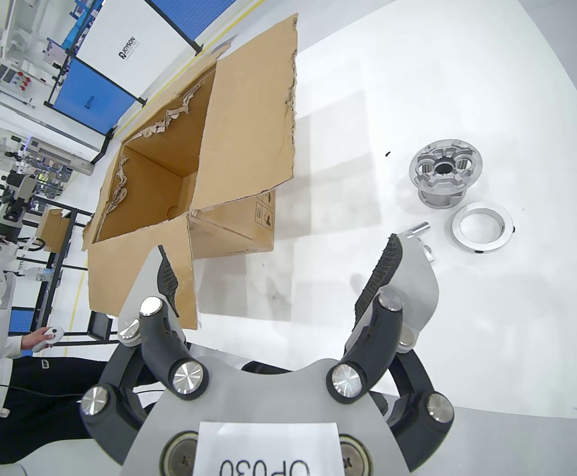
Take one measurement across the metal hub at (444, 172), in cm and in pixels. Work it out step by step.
Real size ≈ 5.7 cm
Endpoints: (418, 152), (467, 189)
Apparent size = sqrt((467 - 418)^2 + (189 - 152)^2) = 61 px
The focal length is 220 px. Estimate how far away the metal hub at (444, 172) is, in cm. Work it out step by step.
Depth = focal length * real size / apparent size = 220 * 5.7 / 61 = 20.6 cm
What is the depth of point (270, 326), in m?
0.312
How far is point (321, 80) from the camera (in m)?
0.396
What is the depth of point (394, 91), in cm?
30.5
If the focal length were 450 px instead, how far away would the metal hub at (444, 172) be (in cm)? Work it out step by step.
Depth = focal length * real size / apparent size = 450 * 5.7 / 61 = 42.0 cm
